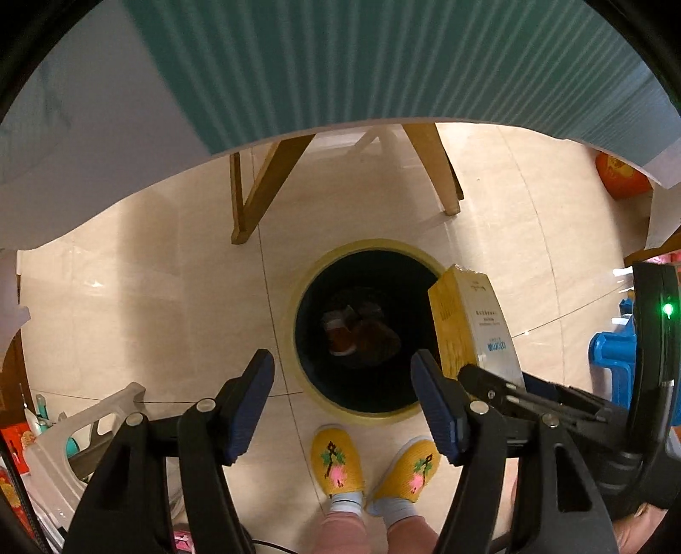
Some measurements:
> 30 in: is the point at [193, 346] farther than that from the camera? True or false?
False.
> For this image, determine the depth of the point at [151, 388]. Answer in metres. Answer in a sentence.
Relative to the camera, the point at [151, 388] sits at a depth of 0.531 m.
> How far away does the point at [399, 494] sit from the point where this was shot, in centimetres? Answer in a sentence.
In this image, the depth of the point at [399, 494] is roughly 43.5 cm.
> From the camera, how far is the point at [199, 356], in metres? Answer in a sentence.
The depth of the point at [199, 356] is 0.544 m.
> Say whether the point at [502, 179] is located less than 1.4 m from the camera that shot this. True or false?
True.
